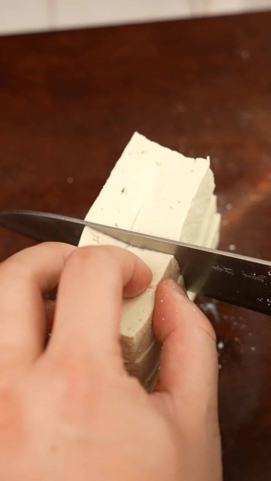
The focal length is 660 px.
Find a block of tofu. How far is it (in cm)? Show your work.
Position in the image: (160, 213)
Edge pixels: (142, 384), (163, 147)
Apparent size = sqrt((163 - 142)^2 + (384 - 147)^2) = 238 px
Real size ≈ 11.0 cm
Depth = focal length * real size / apparent size = 660 * 11.0 / 238 = 30.5 cm
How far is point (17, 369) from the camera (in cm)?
21.5
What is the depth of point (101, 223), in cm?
29.8
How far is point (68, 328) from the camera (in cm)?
21.7
